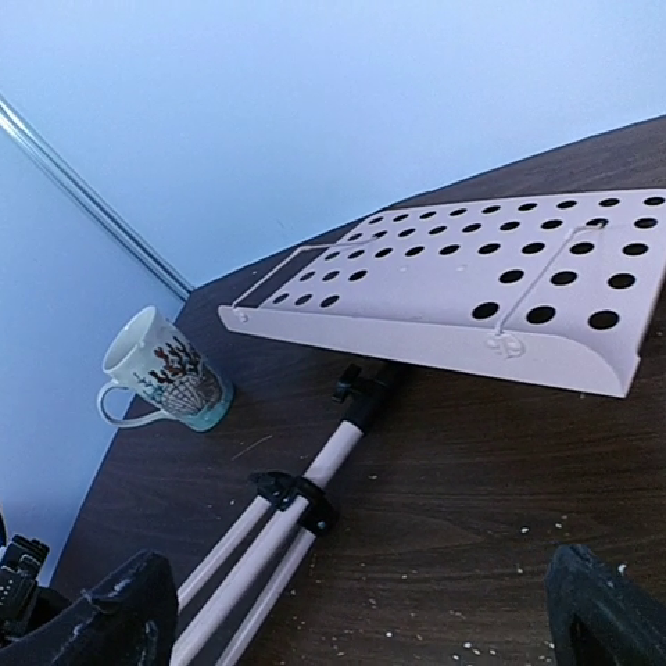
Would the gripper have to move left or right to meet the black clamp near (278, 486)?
The black clamp near (278, 486)? left.

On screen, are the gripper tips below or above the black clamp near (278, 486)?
In the image, the gripper tips are below the black clamp near (278, 486).

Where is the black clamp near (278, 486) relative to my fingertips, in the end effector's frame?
Go 0.055 m to the left, 0.143 m down and 0.189 m forward.

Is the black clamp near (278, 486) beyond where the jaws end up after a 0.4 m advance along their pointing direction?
No.

